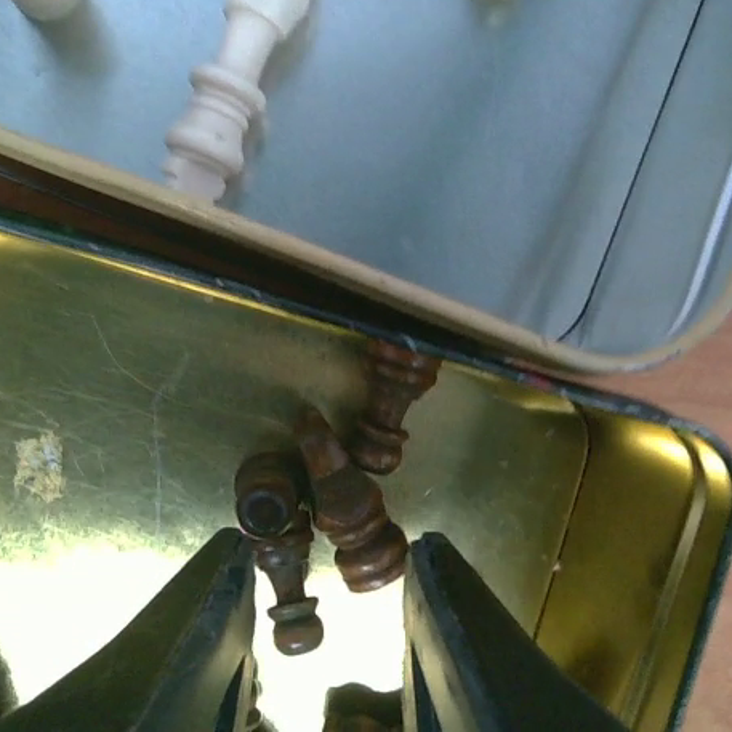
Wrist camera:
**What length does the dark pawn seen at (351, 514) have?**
3.8 centimetres.

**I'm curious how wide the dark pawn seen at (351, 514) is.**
1.4 centimetres.

